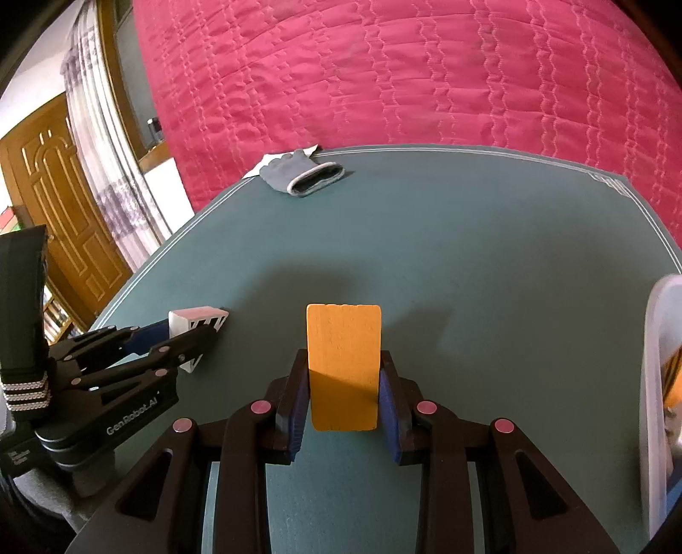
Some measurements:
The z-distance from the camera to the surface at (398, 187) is 29.5 cm.
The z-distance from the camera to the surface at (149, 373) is 10.0 cm.
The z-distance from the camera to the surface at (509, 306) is 14.8 cm.
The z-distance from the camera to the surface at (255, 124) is 50.7 cm.
